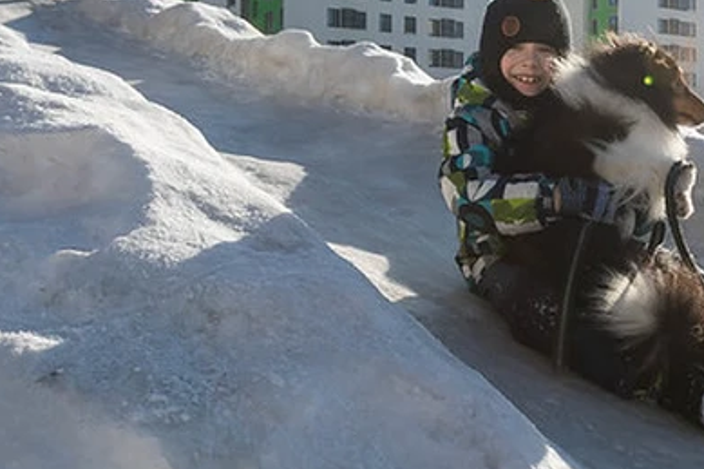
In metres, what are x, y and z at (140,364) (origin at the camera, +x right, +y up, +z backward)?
(-0.39, -0.24, -1.85)

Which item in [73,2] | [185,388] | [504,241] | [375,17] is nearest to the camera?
[185,388]

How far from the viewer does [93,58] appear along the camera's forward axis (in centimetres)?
662

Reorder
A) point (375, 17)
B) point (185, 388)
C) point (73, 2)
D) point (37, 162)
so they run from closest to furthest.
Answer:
point (185, 388), point (37, 162), point (73, 2), point (375, 17)

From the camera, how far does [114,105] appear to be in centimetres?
334

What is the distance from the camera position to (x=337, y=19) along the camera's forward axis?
172 ft

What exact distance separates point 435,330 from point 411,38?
5261cm

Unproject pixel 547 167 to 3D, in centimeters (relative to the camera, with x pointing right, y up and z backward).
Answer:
(65, 22, -292)

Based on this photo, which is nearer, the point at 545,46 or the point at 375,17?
the point at 545,46

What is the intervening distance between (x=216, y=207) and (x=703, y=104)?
169cm

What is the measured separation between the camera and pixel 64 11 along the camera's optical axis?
7740mm

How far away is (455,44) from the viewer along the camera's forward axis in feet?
184

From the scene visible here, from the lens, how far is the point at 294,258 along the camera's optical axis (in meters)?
2.35

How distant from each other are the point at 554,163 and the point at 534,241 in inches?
10.8

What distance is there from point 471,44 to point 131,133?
5754 cm

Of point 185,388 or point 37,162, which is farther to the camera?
point 37,162

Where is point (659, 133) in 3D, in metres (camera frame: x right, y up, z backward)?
(1.01, 0.33, -2.81)

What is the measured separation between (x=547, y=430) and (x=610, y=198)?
75 centimetres

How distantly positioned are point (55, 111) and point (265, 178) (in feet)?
5.57

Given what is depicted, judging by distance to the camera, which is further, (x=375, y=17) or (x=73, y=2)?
(x=375, y=17)

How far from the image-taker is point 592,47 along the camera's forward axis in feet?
9.64

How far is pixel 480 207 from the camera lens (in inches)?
118

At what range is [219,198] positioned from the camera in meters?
2.56
